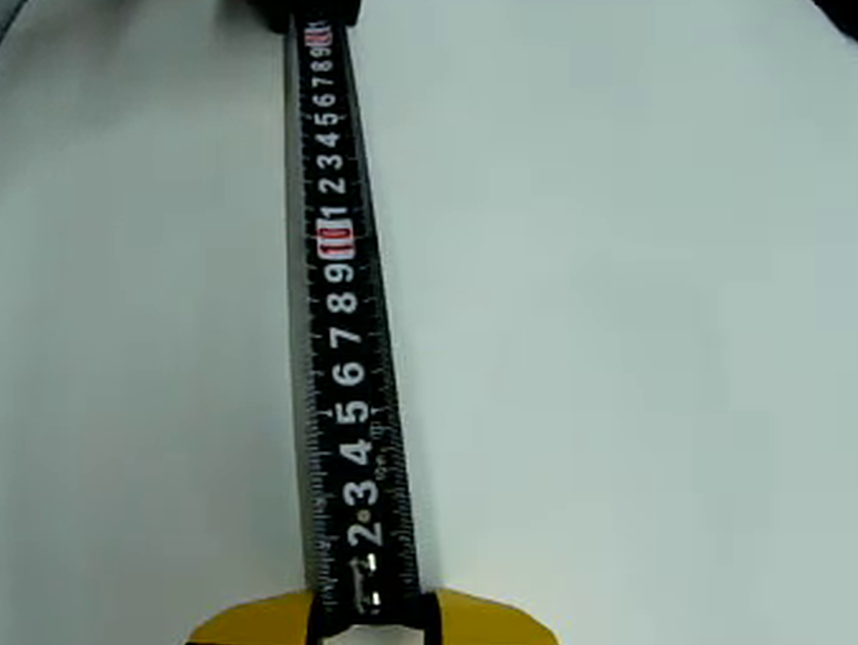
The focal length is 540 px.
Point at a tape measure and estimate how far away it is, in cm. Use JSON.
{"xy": [354, 468], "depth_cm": 11.9}
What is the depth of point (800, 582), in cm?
11.9
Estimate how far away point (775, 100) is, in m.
0.194
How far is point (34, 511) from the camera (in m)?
0.134
